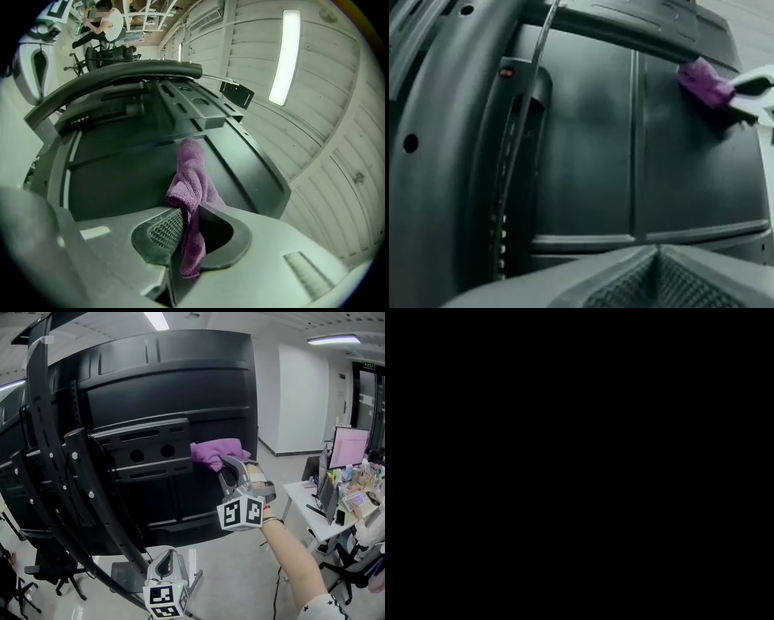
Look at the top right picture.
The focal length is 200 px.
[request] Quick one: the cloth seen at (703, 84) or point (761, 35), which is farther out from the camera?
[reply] Checking point (761, 35) against the cloth seen at (703, 84), the farther from the camera turns out to be point (761, 35).
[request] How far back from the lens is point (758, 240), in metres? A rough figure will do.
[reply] The estimated depth of point (758, 240) from the camera is 0.21 m.
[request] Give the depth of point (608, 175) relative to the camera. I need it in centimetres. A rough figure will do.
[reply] Relative to the camera, point (608, 175) sits at a depth of 23 cm.
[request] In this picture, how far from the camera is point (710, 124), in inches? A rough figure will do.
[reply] Point (710, 124) lies at roughly 11 in from the camera.
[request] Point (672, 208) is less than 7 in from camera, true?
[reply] No
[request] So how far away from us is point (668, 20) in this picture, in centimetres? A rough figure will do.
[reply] In this image, the depth of point (668, 20) is roughly 20 cm.
